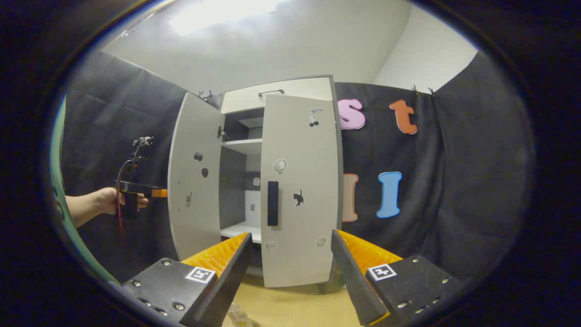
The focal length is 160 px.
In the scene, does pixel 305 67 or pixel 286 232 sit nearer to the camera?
pixel 286 232

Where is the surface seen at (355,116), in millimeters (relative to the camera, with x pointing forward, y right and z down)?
(893, 401, -330)

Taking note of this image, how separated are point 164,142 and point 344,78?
2.75 meters

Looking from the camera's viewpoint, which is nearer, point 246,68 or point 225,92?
point 225,92

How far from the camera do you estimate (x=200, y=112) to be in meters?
0.51

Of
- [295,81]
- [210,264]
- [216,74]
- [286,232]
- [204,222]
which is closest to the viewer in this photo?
[210,264]

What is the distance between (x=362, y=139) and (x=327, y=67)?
1.94 metres

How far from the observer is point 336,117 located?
0.56 m

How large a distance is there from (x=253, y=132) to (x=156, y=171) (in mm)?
630

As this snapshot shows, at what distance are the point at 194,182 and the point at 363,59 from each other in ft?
8.75

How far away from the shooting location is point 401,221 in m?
0.75

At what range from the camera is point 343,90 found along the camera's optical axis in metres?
0.93

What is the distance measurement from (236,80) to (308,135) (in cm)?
241.2

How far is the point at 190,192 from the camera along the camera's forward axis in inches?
18.26

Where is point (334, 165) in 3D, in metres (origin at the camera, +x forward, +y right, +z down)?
(0.527, 0.148, 0.007)

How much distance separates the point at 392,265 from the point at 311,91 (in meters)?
0.68

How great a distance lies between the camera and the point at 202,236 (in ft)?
1.59

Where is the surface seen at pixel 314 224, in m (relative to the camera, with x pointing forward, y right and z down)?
(0.491, 0.079, 0.230)

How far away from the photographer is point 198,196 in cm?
50.6

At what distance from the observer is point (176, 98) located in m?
0.78

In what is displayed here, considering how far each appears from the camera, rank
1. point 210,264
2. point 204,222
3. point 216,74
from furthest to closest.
1. point 216,74
2. point 204,222
3. point 210,264

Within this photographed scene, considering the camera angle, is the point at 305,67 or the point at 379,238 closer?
the point at 379,238

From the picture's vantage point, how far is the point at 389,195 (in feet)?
2.60
